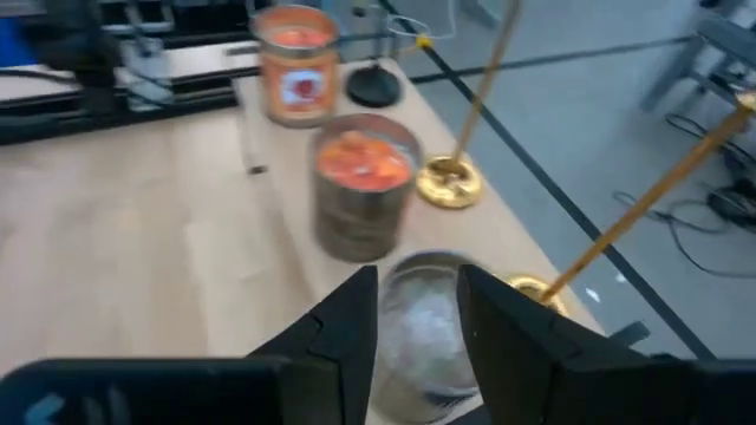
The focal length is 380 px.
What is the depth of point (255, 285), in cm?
43.6
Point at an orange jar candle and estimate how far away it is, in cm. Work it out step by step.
Location: (295, 30)
Opposite edges: (261, 67), (336, 65)
Apparent size = √((336 − 261)² + (67 − 65)²) = 75 px
True size ≈ 6.8 cm
Distance = focal length × true size ÷ apparent size = 380 × 6.8 ÷ 75 = 34.5 cm
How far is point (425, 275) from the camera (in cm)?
22.4
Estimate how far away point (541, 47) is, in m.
2.673
